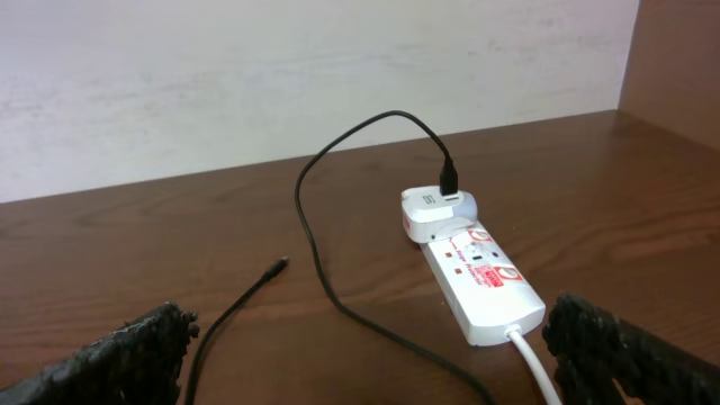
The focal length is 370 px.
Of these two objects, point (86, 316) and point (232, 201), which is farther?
point (232, 201)

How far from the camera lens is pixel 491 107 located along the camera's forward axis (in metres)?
0.63

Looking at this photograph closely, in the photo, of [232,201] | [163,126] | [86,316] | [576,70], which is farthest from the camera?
[576,70]

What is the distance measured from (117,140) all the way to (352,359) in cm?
51.1

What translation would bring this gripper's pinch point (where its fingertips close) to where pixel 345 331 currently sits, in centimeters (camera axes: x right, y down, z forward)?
(-0.9, 7.4, 21.0)

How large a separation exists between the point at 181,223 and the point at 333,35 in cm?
34.0

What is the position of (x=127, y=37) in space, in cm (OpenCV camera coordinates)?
(-31.4, -22.3, 49.5)

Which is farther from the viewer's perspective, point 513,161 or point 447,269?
point 513,161

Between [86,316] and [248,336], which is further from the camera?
[86,316]

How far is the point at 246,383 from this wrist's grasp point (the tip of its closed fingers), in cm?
22.2

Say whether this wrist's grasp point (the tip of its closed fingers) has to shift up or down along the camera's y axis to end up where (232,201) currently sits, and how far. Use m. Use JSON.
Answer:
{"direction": "up", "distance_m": 0.033}

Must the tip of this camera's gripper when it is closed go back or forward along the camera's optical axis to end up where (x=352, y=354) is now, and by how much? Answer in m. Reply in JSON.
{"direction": "forward", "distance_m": 0.190}

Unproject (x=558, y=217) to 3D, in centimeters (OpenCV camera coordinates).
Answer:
(22.6, 1.9, 40.8)

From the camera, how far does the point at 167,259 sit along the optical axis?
41.6 cm

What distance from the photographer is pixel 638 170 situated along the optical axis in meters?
0.48

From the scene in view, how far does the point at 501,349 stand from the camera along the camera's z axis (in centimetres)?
27.4

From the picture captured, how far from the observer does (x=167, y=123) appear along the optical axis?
560 mm

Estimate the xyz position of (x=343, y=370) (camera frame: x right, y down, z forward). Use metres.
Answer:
(-0.010, 0.128, 0.274)

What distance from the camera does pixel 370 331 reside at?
0.30 metres

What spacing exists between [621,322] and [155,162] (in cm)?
64.5

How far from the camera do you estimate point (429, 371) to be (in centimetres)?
26.6

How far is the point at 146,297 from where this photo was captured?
0.37 m

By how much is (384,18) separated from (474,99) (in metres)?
0.20

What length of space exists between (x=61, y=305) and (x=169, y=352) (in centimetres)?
38.8

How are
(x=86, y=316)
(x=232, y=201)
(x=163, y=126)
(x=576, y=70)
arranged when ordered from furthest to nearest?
1. (x=576, y=70)
2. (x=163, y=126)
3. (x=232, y=201)
4. (x=86, y=316)

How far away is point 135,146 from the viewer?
0.57 m

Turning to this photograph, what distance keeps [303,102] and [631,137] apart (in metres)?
0.51
